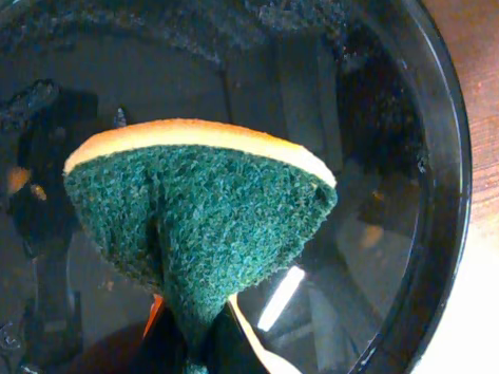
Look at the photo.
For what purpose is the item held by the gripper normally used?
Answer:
It is normally used for scrubbing and cleaning dishes or other surfaces.
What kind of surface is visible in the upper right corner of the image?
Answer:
A reddish-brown surface that looks like wood is visible there.
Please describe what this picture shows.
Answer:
The picture shows a green and orange sponge pinched in the middle above a shiny black, round-rimmed piece of cookware or dish with some residue on it.
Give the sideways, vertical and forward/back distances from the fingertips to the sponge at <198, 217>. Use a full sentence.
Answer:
The TCP reaches the sponge at <198, 217> after a tool-frame translation of 0.1 cm right, 3.5 cm up and 0.9 cm back.
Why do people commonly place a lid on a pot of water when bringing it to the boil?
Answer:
A lid retains heat, so the water boils sooner.
